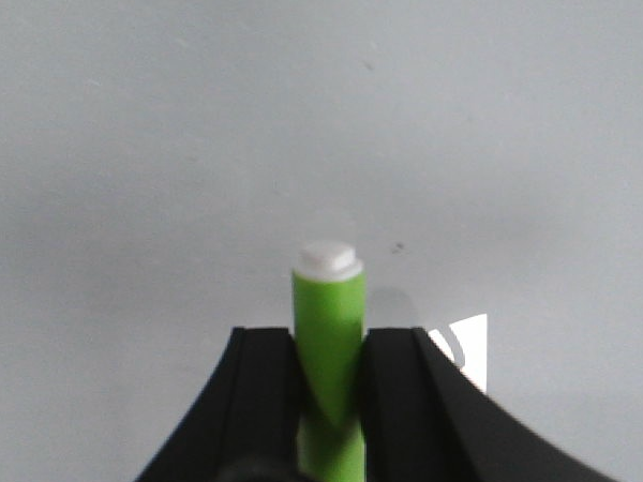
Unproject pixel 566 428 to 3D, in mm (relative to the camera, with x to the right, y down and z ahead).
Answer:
(74, 57, 164)

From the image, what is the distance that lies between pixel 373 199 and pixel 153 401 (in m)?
0.091

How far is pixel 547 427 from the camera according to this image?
16.4 centimetres

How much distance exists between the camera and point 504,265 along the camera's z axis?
15.4 cm

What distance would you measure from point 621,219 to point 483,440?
10.3cm

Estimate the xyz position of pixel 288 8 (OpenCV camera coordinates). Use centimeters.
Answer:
(-0.9, -6.3, 14.1)

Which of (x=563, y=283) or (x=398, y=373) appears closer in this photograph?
(x=398, y=373)

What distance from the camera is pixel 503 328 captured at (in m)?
0.158

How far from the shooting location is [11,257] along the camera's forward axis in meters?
0.156

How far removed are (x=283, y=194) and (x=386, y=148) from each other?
32 mm

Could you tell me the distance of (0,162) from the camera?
15.1 centimetres

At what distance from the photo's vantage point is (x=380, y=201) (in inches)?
5.96

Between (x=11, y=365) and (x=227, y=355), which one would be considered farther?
(x=11, y=365)

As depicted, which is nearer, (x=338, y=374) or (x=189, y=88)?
(x=338, y=374)

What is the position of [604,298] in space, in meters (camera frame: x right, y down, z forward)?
(0.083, 0.017, 0.156)

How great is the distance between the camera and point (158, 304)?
0.158 meters

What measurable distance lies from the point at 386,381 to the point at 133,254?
9.2 centimetres

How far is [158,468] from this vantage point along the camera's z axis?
0.076 metres

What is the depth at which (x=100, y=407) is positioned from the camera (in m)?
0.165

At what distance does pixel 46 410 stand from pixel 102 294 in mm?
42

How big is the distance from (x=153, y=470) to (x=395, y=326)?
95 mm
